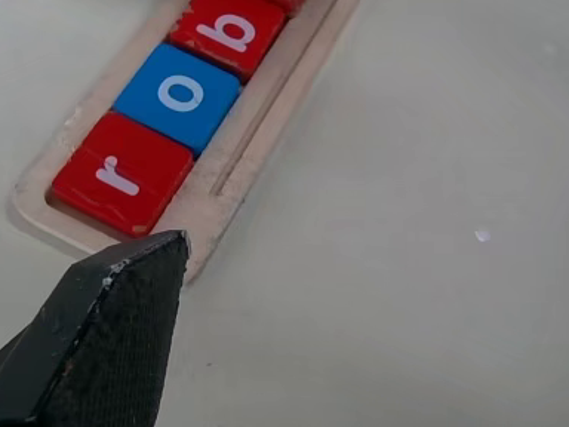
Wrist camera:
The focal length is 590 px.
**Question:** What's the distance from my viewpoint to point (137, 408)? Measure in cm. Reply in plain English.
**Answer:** Point (137, 408) sits about 7.9 centimetres away.

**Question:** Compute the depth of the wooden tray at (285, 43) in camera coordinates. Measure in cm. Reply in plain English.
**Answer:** It's about 20.8 centimetres away.

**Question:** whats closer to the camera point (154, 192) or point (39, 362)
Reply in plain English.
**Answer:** point (39, 362)

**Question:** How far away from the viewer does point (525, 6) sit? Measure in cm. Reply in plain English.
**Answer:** Roughly 23.6 centimetres.

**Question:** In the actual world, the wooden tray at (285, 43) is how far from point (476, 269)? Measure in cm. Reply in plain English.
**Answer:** About 10.3 centimetres.

